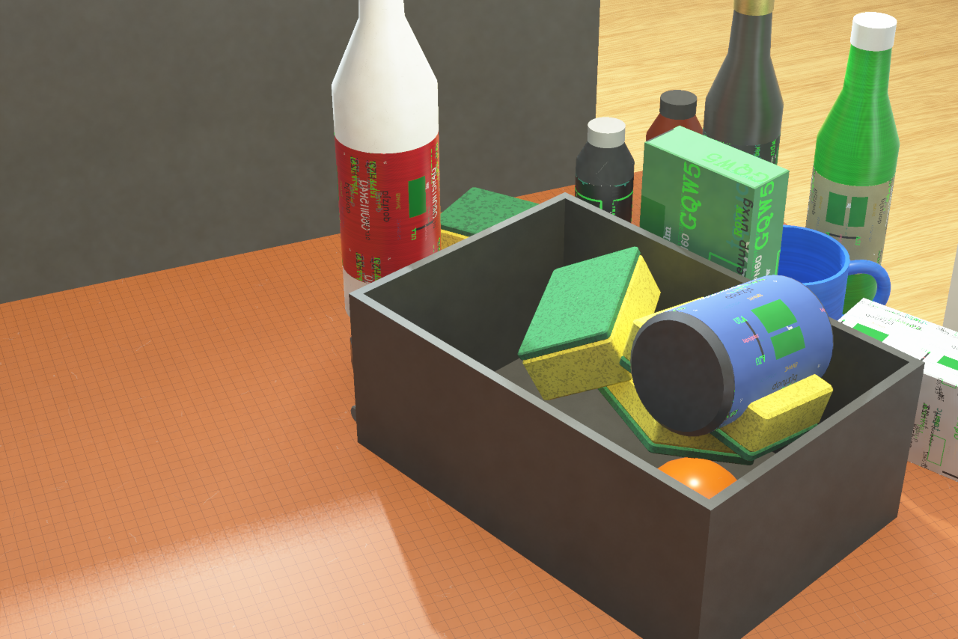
[request] Identify whichever of the sponge seen at (587, 323) and the bottle seen at (606, 168) lies farther from the camera.
[reply] The bottle.
[request] need distance the sponge seen at (587, 323) to the can seen at (729, 352)
In millimetres, please.
[reply] 123 millimetres.
[request] Which would the camera see as farther away: pixel (423, 445) or pixel (772, 517)?
[reply] Pixel (423, 445).
[request] Can you measure pixel (772, 517) to pixel (755, 34)? In millimetres, please.
[reply] 433 millimetres.
[request] Compare the depth of the can seen at (729, 352) and pixel (587, 405). Which is farther?
[reply] Pixel (587, 405).
[request] Estimate depth: pixel (671, 280). In millimetres, please.
[reply] 1057 millimetres.
